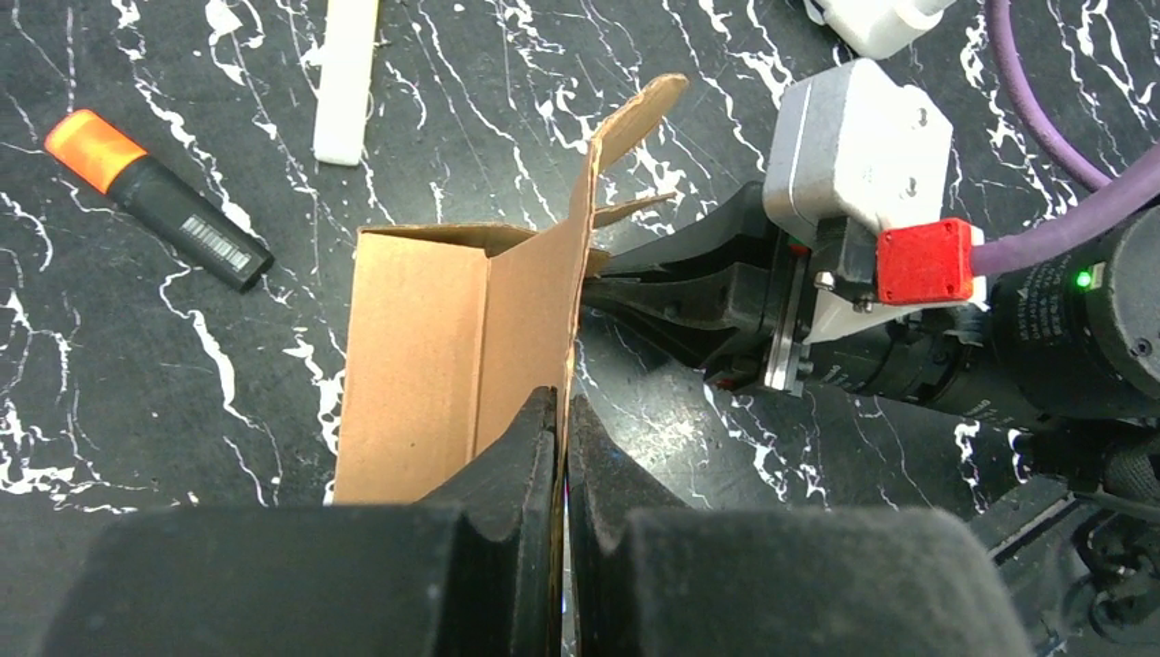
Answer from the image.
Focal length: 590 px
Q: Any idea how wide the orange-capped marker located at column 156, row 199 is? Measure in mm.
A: 27 mm
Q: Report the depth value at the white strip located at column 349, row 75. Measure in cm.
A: 30.1 cm
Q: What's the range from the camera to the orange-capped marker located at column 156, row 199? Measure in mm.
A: 274 mm
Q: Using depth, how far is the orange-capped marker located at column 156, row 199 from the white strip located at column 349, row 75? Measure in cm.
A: 11.0 cm
